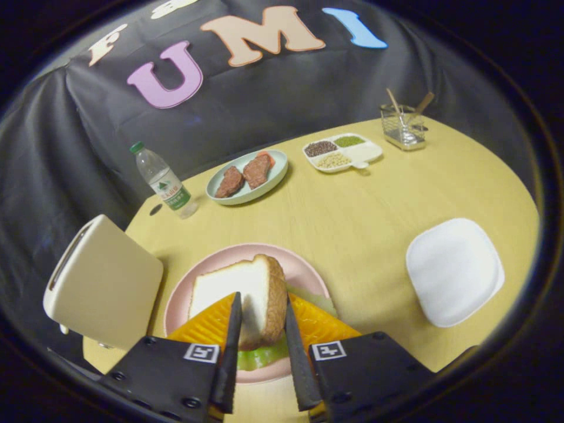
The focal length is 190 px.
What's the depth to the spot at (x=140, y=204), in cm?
Somewhere near 74.6 centimeters.
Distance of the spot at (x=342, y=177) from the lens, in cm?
36.7 centimeters from the camera.
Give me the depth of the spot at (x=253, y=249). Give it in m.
Around 0.254 meters.
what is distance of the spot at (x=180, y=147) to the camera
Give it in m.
Depth: 0.653 meters.
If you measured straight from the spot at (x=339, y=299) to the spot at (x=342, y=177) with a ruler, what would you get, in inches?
About 10.5 inches, straight-line.
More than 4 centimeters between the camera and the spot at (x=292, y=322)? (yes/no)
yes
